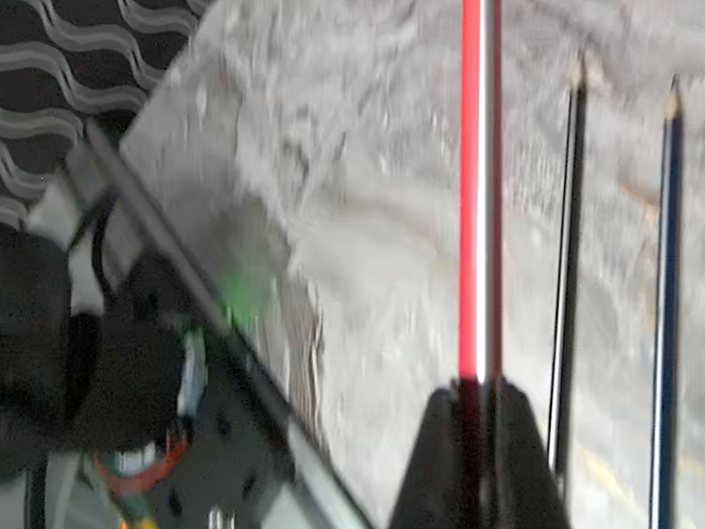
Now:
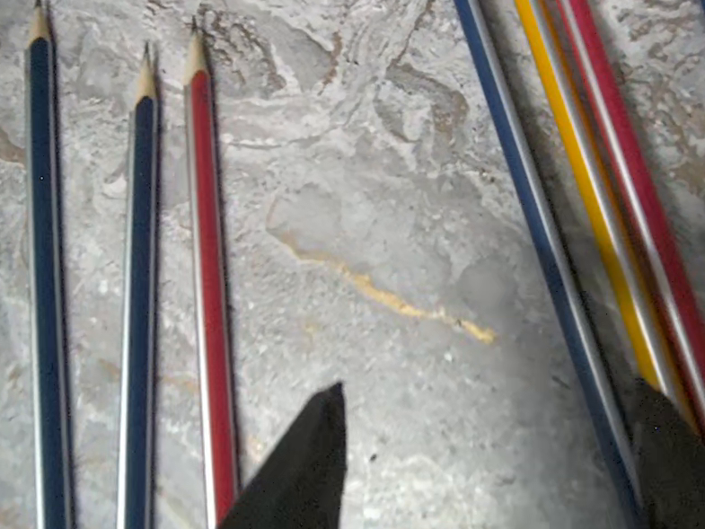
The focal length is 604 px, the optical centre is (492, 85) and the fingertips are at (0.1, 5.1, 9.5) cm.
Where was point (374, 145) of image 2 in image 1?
out of view
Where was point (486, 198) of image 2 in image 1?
out of view
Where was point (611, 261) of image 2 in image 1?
out of view
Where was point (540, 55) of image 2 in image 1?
out of view
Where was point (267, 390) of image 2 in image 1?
out of view
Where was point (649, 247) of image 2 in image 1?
out of view
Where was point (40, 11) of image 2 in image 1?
[675, 92]
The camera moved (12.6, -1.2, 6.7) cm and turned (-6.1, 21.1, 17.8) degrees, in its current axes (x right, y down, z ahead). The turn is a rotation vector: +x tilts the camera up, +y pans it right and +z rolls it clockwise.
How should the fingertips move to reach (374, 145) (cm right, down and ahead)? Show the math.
In image 1: out of view, so can't triangulate
Depth ~ 15.7 cm
Right of the camera = (x - centre x) * depth / focal length = (374 - 492) * 15.7 / 604 = -3.1 cm
Down from the camera = (y - centre y) * depth / focal length = (145 - 85) * 15.7 / 604 = 1.6 cm
Offset = (right, down, depth) - fingertips = (-3.1, 1.6, 15.7) - (0.1, 5.1, 9.5) = (-3.2, -3.5, 6.2) cm
Would closing now pinch that exact spot? no
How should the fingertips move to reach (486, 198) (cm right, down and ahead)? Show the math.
In image 1: out of view, so can't triangulate
Depth ~ 14.5 cm
Right of the camera ~ -0.2 cm
Down from the camera ~ 2.5 cm
Offset = (right, down, depth) - fingertips = (-0.2, 2.5, 14.5) - (0.1, 5.1, 9.5) = (-0.3, -2.6, 5.0) cm
Would closing now pinch that exact spot? no
